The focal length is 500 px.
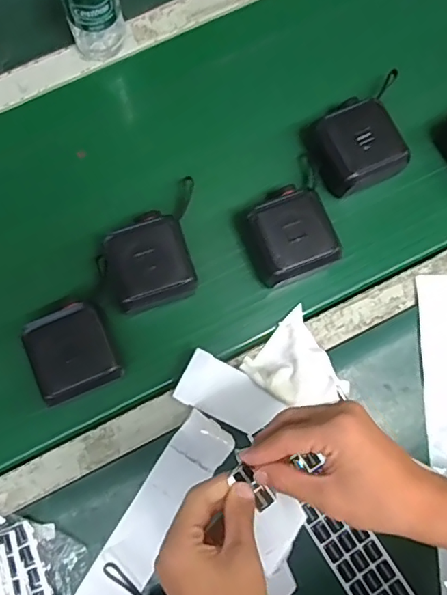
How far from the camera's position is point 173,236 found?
0.543 m

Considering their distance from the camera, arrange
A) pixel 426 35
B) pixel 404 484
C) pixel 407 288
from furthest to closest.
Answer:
pixel 426 35
pixel 407 288
pixel 404 484

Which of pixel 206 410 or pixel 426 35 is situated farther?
pixel 426 35

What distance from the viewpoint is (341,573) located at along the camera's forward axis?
54.2 cm

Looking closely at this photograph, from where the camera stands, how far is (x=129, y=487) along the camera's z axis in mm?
552

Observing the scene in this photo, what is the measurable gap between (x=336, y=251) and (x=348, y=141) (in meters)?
0.129

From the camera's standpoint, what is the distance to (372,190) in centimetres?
62.2

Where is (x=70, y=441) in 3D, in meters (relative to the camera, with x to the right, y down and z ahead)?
(-0.168, 0.157, 0.550)

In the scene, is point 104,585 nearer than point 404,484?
No

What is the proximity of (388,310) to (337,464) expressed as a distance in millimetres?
279

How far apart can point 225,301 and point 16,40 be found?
0.431m

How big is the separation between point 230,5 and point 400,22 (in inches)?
9.89

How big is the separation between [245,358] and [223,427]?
8.0cm

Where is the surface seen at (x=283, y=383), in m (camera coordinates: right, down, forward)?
(0.064, 0.093, 0.557)

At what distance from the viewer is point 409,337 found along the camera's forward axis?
22.95 inches

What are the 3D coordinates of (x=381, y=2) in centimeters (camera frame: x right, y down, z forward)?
(22.4, -42.1, 71.1)

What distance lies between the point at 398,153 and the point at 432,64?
225 millimetres

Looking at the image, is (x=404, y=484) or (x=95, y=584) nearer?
(x=404, y=484)

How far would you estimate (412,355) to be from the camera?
581 mm

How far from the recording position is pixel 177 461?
548mm

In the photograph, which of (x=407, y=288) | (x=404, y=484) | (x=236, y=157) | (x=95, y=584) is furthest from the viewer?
(x=236, y=157)

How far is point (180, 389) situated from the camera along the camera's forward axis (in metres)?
0.540

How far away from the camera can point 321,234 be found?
0.550 meters
